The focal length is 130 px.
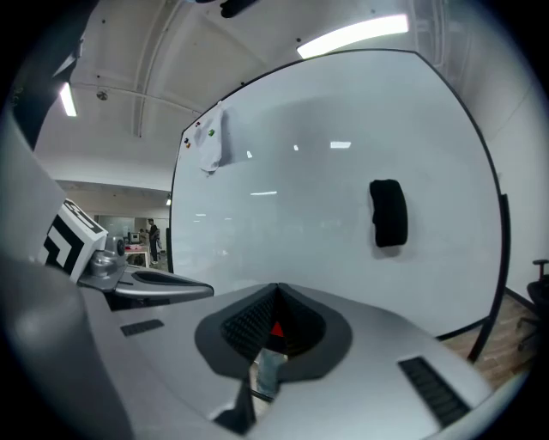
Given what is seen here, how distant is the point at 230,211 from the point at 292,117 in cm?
31.4

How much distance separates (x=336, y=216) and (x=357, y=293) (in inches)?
6.30

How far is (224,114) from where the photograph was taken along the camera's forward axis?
425 millimetres

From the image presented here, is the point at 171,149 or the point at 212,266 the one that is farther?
the point at 171,149

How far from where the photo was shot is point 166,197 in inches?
120.46

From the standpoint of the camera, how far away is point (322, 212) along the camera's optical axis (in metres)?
0.253

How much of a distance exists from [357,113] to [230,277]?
54.3 centimetres

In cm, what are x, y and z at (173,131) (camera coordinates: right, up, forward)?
(-208.5, 177.2, 188.7)

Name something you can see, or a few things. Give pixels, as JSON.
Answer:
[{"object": "red marker", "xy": [276, 330]}]

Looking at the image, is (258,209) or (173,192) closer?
(258,209)

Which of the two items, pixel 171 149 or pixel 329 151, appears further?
pixel 171 149

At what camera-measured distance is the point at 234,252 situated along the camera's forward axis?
0.345m

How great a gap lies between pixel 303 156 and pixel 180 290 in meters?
0.315

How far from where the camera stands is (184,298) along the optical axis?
3.77 inches

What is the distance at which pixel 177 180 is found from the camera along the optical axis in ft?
1.786

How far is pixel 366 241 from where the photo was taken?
0.698ft

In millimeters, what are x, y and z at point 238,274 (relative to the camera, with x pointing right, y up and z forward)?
(-106, -151, 335)

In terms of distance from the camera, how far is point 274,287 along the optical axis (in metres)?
0.100
